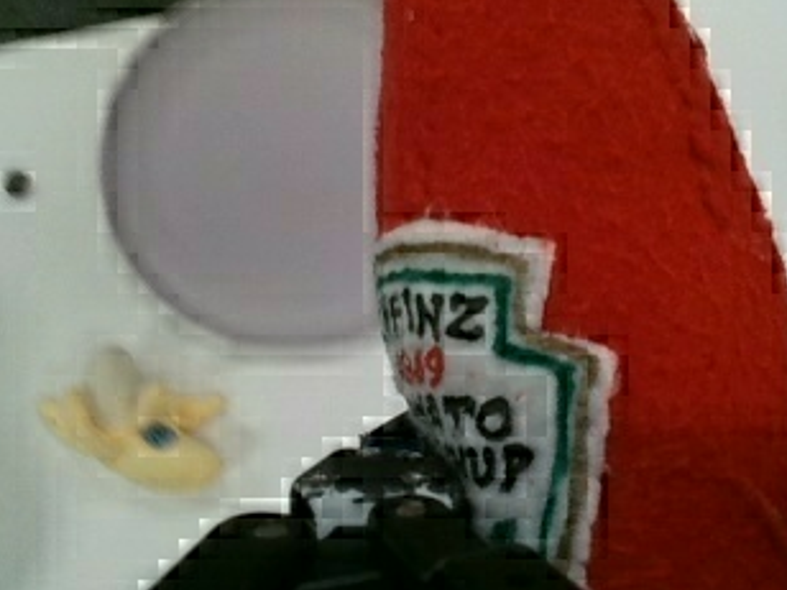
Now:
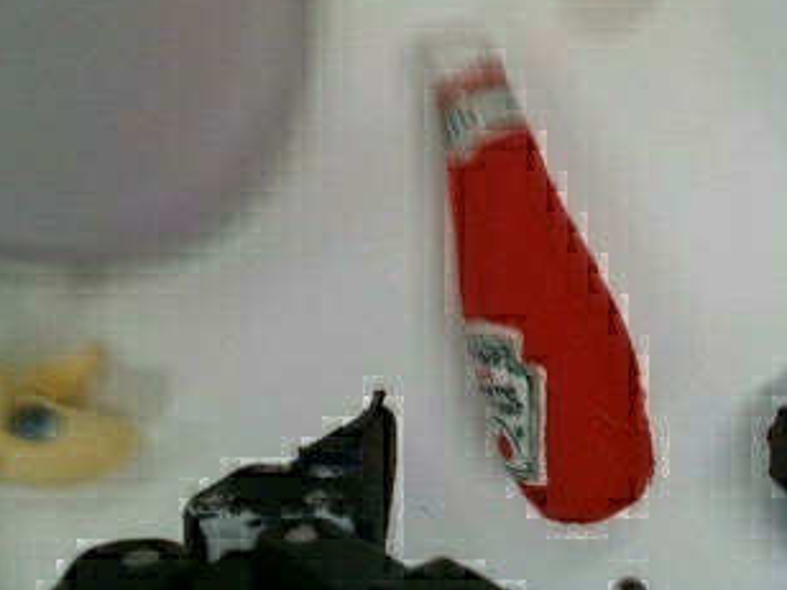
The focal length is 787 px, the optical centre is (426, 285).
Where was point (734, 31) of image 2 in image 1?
out of view
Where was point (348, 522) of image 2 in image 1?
on the gripper
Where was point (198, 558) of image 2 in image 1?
on the gripper
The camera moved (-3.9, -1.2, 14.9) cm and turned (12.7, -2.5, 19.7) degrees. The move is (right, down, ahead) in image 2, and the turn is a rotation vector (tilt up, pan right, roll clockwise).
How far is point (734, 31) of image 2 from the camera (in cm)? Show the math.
Same point in image 1: out of view, so can't triangulate
Estimated depth ~ 34.7 cm
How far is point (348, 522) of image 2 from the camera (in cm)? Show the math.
Same point in image 1: it moves with the camera, so can't triangulate
Estimated depth ~ 10.7 cm
